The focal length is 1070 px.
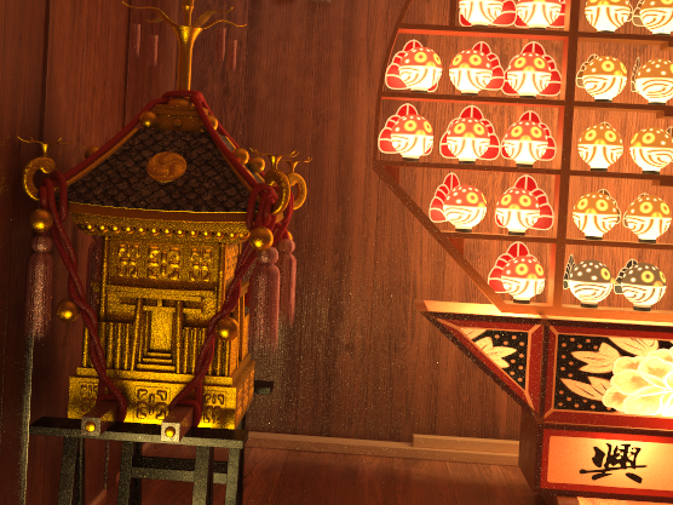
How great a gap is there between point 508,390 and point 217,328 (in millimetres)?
1311

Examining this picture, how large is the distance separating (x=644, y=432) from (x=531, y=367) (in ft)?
1.30

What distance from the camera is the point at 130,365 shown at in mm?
2440

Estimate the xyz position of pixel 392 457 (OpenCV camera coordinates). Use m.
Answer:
(0.21, 0.76, 4.01)

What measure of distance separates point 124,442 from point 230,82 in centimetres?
167

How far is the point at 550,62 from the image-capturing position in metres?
3.51

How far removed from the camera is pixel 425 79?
3.42 meters

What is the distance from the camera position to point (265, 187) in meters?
2.34

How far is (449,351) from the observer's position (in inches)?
161

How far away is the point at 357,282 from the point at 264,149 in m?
0.62

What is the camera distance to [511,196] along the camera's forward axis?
3.44 meters

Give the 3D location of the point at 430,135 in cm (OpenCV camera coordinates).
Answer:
(30, -38, 345)

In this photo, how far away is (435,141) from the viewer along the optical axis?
159 inches

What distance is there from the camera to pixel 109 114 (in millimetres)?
3099

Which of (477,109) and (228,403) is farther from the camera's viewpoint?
(477,109)

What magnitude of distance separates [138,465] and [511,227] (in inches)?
54.5

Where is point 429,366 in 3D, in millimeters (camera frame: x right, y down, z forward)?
(352, 431, 4103)

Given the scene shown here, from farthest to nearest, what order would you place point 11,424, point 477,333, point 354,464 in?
point 354,464, point 477,333, point 11,424

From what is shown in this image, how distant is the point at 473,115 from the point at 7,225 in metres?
1.75

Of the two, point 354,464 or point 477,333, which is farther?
point 354,464

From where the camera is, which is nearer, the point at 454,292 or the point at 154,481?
the point at 154,481

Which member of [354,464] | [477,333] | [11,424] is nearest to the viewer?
[11,424]

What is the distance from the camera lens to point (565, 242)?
344cm
